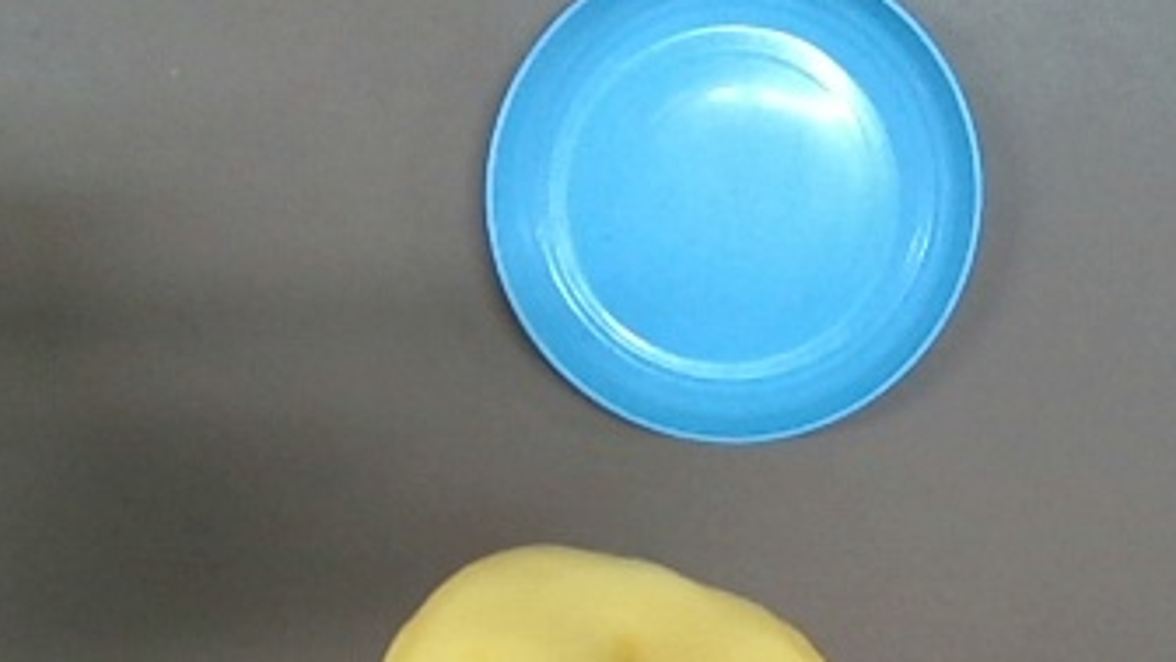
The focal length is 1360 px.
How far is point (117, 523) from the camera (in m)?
0.600
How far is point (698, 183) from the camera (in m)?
0.556
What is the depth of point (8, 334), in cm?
58.4
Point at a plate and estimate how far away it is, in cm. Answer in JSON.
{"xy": [736, 162], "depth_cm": 55.4}
